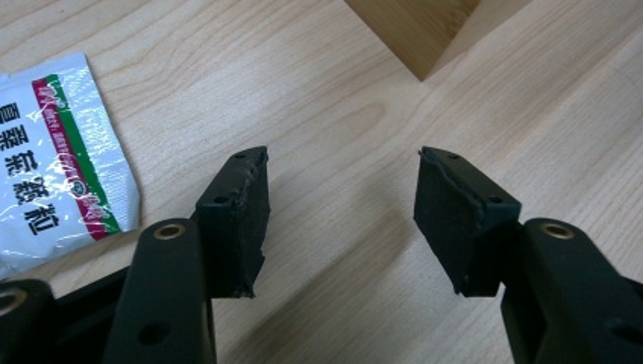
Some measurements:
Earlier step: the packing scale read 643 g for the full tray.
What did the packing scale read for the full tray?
643 g
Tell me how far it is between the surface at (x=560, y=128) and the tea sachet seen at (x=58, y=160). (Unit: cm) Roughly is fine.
roughly 18cm
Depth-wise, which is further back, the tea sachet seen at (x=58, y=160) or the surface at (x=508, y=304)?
the tea sachet seen at (x=58, y=160)
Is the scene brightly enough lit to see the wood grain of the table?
Yes, the grain is clearly visible
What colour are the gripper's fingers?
The gripper's fingers are black.
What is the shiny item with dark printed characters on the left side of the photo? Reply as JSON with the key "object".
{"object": "sealed packet"}
